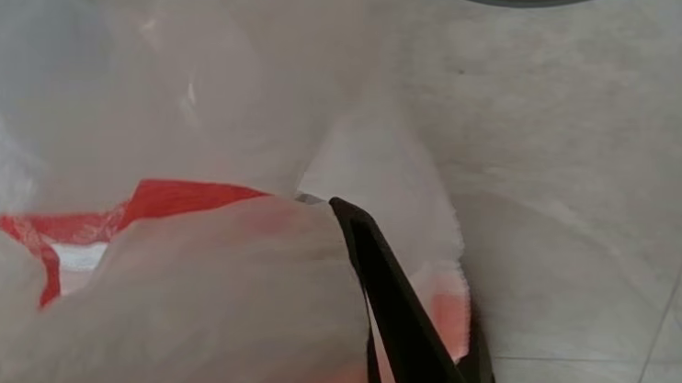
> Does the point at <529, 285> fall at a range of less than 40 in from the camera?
yes
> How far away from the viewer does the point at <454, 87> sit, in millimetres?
458 mm
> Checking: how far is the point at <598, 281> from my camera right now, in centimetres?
60.9 cm
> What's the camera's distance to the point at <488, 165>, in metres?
0.513 m
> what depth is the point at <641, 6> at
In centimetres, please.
39.8 cm
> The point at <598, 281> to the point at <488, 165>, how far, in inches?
7.8 in
